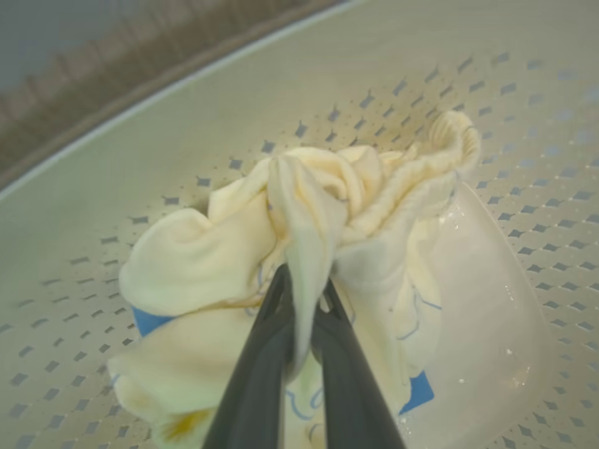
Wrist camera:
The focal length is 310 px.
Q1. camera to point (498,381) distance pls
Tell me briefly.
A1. From the lens, point (498,381) is about 20.6 cm away.

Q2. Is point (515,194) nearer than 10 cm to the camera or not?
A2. no

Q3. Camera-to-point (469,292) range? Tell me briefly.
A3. Point (469,292) appears at a camera distance of 20.3 cm.

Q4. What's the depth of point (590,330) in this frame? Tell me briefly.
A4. Relative to the camera, point (590,330) sits at a depth of 21.0 cm.

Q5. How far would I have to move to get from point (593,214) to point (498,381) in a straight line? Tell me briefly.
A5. A string stretched from point (593,214) to point (498,381) would measure 13.3 cm.

